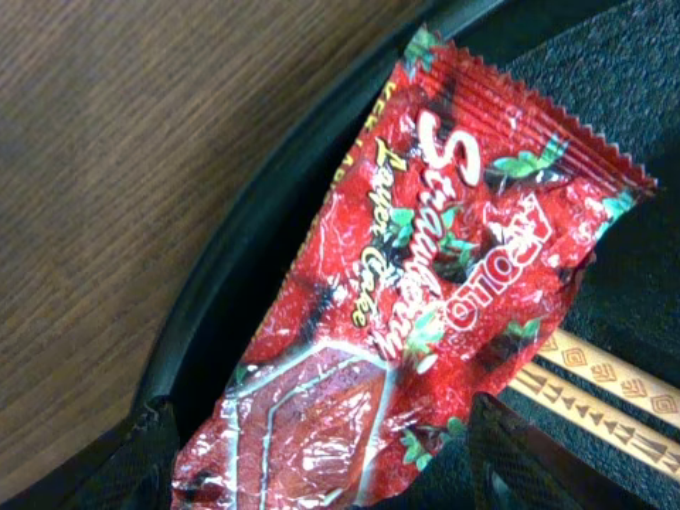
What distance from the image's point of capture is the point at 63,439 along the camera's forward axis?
14.4 cm

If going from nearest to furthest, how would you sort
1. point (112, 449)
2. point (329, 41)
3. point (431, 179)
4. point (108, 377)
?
point (112, 449) → point (431, 179) → point (329, 41) → point (108, 377)

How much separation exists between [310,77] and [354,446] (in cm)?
9.2

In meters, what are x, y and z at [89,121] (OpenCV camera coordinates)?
(-0.073, -0.039, 0.132)

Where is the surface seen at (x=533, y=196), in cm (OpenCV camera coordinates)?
(3.9, -1.2, 9.4)

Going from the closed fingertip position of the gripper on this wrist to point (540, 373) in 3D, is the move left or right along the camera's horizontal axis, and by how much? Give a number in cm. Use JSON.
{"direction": "right", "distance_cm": 5.1}

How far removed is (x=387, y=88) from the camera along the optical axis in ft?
0.30

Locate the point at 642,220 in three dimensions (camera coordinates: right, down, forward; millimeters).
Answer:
(69, -8, 107)

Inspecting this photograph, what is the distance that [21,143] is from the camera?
137 mm

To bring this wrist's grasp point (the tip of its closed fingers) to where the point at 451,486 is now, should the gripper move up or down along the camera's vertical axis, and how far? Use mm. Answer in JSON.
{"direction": "down", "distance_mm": 27}

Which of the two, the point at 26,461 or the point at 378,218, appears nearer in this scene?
the point at 378,218

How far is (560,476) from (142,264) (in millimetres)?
115

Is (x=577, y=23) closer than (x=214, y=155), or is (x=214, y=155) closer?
(x=577, y=23)

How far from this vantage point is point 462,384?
4.19 inches

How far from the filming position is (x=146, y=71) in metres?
0.13

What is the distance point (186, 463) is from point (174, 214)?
0.07 metres

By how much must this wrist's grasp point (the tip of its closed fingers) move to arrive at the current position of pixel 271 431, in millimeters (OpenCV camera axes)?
(-12, 6, 8)

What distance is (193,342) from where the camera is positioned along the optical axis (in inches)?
4.18

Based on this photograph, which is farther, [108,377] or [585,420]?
[108,377]

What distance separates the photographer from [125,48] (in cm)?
12.8

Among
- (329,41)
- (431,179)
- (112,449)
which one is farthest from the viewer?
(329,41)

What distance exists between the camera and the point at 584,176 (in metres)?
0.09

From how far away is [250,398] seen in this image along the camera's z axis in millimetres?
100

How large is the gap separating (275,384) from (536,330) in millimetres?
58

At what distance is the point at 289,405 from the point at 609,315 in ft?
0.26

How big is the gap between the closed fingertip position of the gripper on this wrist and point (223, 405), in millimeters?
22

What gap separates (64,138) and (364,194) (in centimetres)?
9.9
